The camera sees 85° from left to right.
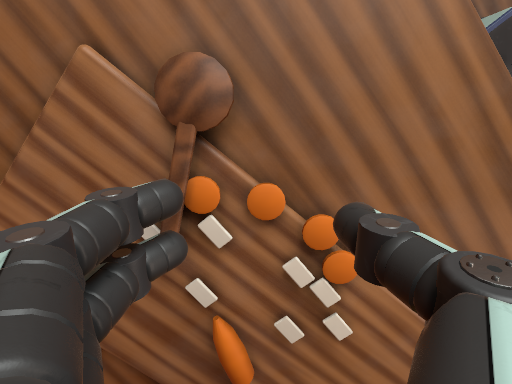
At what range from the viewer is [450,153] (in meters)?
0.366

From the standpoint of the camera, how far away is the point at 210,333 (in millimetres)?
437

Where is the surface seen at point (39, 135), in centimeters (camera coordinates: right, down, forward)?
(-27.5, -7.2, 35.4)

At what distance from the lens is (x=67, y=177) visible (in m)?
0.369

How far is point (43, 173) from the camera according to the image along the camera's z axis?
36.8cm

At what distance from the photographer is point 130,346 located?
448 mm

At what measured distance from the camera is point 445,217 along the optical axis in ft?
1.286

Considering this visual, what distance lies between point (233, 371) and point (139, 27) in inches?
19.23

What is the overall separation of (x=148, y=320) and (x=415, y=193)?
0.436 meters

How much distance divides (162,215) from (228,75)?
0.231m

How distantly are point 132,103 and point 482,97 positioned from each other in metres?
0.432

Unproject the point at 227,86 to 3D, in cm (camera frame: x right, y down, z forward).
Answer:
(-3.2, -12.0, 31.7)

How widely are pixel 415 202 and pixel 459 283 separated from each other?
0.348m

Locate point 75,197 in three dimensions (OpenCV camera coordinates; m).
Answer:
(-0.244, 0.007, 0.377)

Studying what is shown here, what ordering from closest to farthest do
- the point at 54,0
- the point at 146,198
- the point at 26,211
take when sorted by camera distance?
the point at 146,198 → the point at 54,0 → the point at 26,211

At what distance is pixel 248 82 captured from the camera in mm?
347

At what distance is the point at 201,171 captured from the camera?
1.191 ft

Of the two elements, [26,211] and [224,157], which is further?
[26,211]

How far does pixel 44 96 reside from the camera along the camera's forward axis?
1.172 feet

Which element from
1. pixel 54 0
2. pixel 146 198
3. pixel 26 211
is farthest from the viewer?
pixel 26 211

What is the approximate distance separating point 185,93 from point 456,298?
315 mm

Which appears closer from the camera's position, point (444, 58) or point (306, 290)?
point (444, 58)
